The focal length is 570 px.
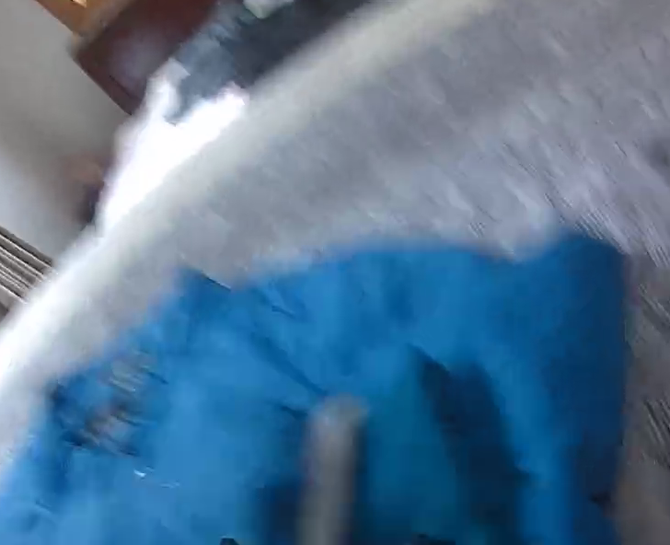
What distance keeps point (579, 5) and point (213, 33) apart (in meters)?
2.164

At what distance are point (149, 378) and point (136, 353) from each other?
0.037 meters

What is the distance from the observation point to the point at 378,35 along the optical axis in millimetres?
470

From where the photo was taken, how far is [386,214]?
11.03 inches

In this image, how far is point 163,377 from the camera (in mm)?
290

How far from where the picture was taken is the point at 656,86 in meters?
0.221

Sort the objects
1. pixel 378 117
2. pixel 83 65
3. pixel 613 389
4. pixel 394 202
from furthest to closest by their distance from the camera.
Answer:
pixel 83 65 → pixel 378 117 → pixel 394 202 → pixel 613 389

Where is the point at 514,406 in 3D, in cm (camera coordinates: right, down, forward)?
(4.3, 3.1, 12.8)

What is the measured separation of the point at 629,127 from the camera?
0.709 ft

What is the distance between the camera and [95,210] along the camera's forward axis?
2737 mm

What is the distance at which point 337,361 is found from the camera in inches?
8.19

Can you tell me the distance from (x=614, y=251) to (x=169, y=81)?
2.516 meters

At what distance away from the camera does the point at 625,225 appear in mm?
187

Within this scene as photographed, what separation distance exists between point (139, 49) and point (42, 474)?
2680 millimetres

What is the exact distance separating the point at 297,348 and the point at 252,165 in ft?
0.807

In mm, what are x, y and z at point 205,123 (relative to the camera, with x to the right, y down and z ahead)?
(-430, -523, 1863)

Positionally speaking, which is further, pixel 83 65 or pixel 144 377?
pixel 83 65

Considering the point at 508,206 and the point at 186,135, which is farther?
the point at 186,135

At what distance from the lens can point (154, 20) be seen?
8.086ft

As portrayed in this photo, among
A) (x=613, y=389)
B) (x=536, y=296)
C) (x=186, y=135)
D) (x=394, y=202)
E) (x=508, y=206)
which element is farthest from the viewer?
(x=186, y=135)

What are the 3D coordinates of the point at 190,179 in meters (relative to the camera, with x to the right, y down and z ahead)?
(-0.135, -0.092, 0.521)

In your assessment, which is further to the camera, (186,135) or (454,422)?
(186,135)

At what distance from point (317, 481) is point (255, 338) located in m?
0.118
